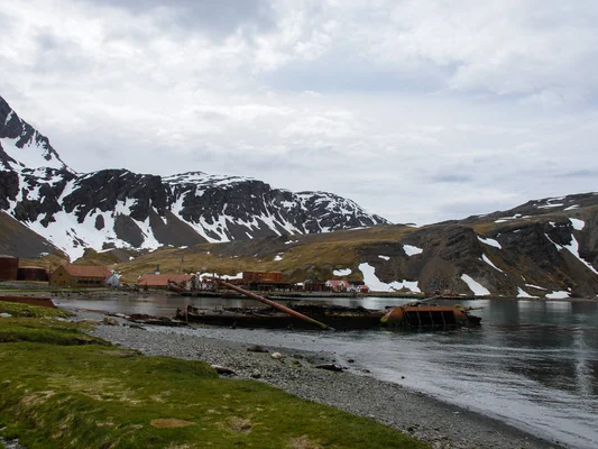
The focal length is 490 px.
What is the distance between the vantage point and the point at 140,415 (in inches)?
530

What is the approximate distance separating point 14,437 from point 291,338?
47596 mm

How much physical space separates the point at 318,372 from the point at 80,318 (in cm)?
3502

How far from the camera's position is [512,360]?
149 ft

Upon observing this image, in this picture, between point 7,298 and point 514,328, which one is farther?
point 514,328

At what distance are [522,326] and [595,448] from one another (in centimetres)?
6413

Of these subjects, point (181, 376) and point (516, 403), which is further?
point (516, 403)

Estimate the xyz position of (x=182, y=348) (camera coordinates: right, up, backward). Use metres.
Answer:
(-8.95, -9.52, -37.51)

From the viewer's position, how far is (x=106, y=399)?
50.3ft

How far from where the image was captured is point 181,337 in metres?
47.8

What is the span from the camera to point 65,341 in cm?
2945

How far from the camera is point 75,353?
79.6 ft

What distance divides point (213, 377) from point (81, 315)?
44467 millimetres

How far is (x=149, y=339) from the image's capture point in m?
41.4

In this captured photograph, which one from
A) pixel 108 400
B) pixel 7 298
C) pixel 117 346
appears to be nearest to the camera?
pixel 108 400

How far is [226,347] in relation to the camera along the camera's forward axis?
43.4 metres

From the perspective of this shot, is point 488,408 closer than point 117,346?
Yes

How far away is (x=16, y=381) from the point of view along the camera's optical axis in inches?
661

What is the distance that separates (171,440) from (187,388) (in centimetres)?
615

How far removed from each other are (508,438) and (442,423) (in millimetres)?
2750

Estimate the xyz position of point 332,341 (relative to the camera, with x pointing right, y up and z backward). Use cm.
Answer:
(393, -1376, -5776)

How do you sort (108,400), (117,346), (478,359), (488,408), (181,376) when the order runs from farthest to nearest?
(478,359) > (117,346) > (488,408) > (181,376) > (108,400)

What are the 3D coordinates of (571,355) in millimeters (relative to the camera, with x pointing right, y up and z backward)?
(27186, -13062, -49762)
